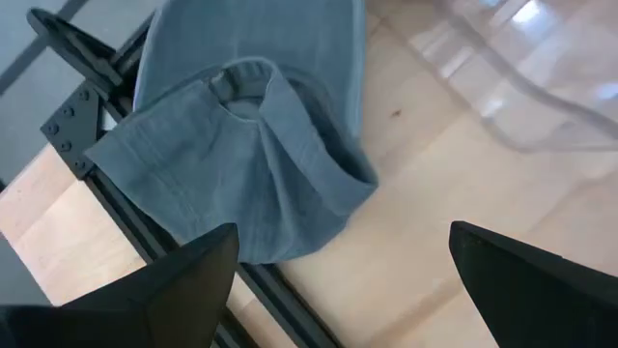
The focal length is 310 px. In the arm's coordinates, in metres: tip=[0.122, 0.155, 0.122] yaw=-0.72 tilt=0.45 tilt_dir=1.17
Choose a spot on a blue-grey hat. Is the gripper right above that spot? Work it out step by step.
Blue-grey hat: at (241, 154)
Where the gripper would land: (349, 217)
Offset right in the picture ~ -0.077 m
Offset up in the picture ~ 0.044 m
Picture right, in the arm's axes = (cos(yaw), sin(yaw)) = (cos(-0.72), sin(-0.72)) = (0.752, -0.659)
Picture up, in the arm's axes = (-sin(yaw), cos(yaw)) = (0.659, 0.752)
Move = offset right * picture right + offset up * picture up = -0.077 * (0.752, -0.659) + 0.044 * (0.659, 0.752) = (-0.029, 0.084) m
Target = tip + move = (0.122, 0.155) + (-0.029, 0.084) = (0.093, 0.239) m
Distance to move = sqrt((-0.029)**2 + 0.084**2) = 0.089 m
Lined up (within 0.02 m)? 0.089 >= 0.02, so no
